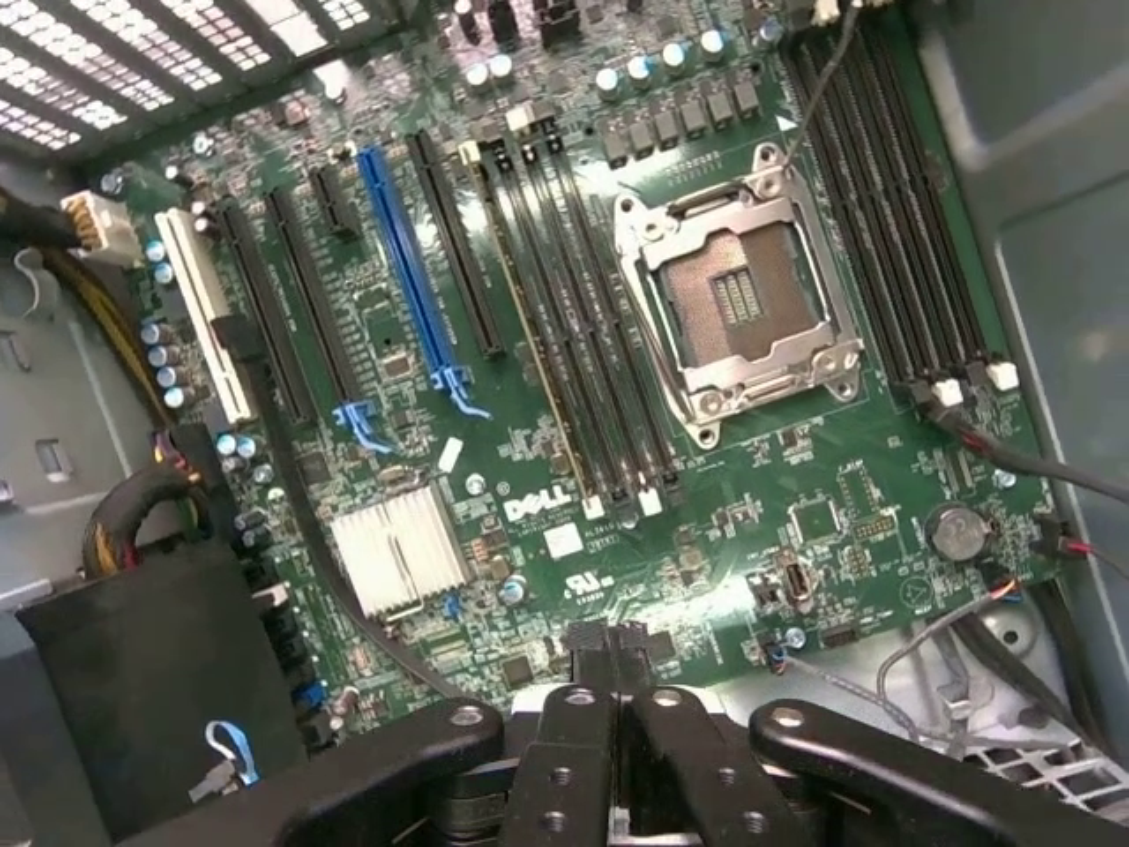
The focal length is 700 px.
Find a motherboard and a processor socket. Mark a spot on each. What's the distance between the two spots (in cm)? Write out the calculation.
Motherboard: pixel (609, 343), depth ≈ 27.4 cm
Processor socket: pixel (734, 290), depth ≈ 26.8 cm
Offset in the image plane ≈ 5.2 cm
Depth offset = 27.4 − 26.8 = 0.6 cm
Distance = √(offset in the image plane² + depth offset²) = √(5.2² + 0.6²) = 5.2 cm
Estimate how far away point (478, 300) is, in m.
0.268
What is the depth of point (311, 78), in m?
0.276
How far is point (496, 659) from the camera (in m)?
0.288
